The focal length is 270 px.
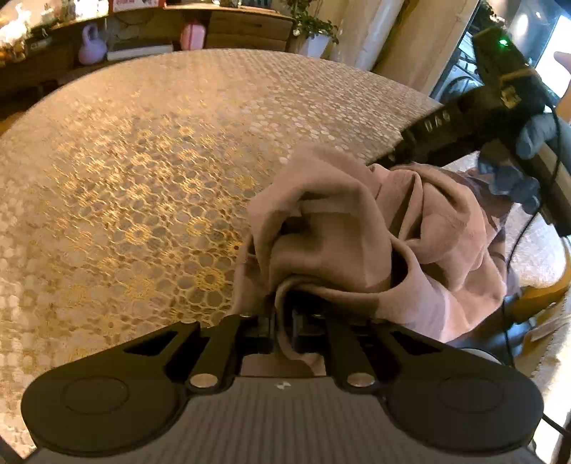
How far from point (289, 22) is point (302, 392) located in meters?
1.678

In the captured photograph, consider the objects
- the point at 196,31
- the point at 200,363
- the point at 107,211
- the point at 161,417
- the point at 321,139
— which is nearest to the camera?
the point at 161,417

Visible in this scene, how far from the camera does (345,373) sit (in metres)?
0.061

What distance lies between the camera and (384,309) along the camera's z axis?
95mm

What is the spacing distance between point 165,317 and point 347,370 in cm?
12.7

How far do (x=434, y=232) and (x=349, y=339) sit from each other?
6.9cm

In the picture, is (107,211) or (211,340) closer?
(211,340)

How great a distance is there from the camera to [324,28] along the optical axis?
1.200 metres

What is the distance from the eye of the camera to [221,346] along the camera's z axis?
0.075 meters

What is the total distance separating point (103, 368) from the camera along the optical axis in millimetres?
54

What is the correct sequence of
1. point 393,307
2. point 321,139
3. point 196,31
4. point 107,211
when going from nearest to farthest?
point 393,307, point 107,211, point 321,139, point 196,31

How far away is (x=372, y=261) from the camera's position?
0.333 feet

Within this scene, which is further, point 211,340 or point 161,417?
point 211,340

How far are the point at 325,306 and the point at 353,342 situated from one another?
29mm

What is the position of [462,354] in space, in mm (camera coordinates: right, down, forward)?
(53, 34, 61)

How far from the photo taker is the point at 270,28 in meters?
1.146

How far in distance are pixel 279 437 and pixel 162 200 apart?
0.640 ft

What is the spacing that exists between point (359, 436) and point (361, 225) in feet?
0.254

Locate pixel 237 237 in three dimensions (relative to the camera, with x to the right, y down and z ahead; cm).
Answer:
(-3.7, -0.3, 19.7)

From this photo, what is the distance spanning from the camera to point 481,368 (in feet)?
0.173

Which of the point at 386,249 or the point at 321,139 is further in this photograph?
the point at 321,139

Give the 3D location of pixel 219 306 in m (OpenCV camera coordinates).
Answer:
(-0.043, 0.042, 0.164)

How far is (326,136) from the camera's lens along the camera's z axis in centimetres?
31.4
